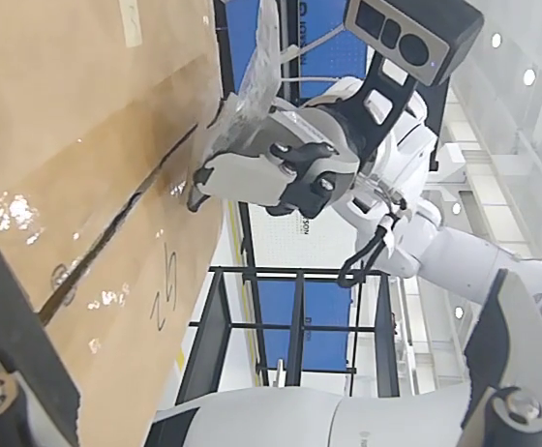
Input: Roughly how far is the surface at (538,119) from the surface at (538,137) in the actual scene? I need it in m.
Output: around 0.23 meters
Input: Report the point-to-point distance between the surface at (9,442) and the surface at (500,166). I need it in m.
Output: around 6.09 meters
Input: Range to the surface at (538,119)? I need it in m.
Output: around 5.14 meters
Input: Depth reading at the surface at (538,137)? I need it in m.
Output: around 5.08 meters
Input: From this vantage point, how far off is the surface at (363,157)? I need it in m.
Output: around 0.32 meters
